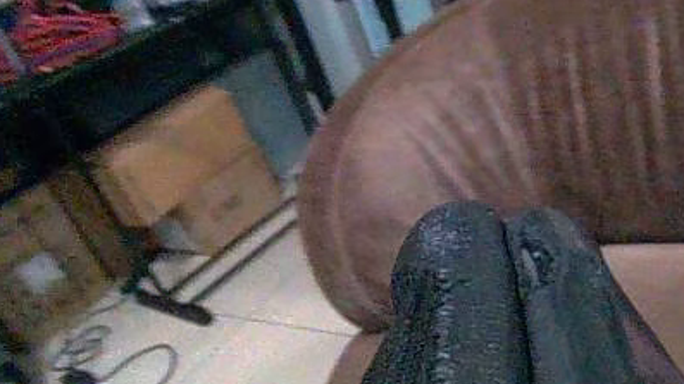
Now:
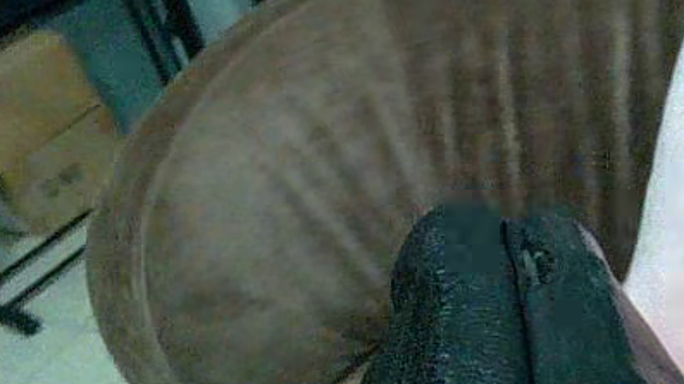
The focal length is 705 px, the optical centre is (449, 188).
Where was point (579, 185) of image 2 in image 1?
[629, 142]
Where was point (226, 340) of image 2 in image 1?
[388, 253]
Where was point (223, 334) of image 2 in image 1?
[386, 249]
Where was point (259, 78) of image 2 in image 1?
[407, 80]
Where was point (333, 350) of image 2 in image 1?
hidden
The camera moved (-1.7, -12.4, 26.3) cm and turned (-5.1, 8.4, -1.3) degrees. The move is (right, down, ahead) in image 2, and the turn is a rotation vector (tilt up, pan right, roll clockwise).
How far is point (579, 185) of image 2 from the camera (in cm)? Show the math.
Match in image 1: (629, 142)
Lens distortion: small
Without the rotation = (629, 142) rotated by (5.1, -8.4, 1.3) degrees = (525, 83)
Parallax in y = 83 − 185 = -102 px
Pixels from centre = 83 − 188 = -105 px
Depth = (focal length × move down − pixels from centre × move ahead) ÷ parallax = (705 × (-12.4) − (-105) × 26.3) ÷ (-102) = (-8742 − (-2761.5)) ÷ (-102) = -5980.5 ÷ (-102) = 58.6 cm
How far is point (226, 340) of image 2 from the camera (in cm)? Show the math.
Match in image 1: (388, 253)
Lens distortion: small
Without the rotation = (388, 253) rotated by (5.1, -8.4, 1.3) degrees = (281, 188)
Parallax in y = 188 − 340 = -152 px
Pixels from centre = 188 − 188 = 0 px
Depth = (focal length × move down − pixels from centre × move ahead) ÷ parallax = (705 × (-12.4) − 0 × 26.3) ÷ (-152) = (-8742 − 0) ÷ (-152) = -8742 ÷ (-152) = 57.5 cm
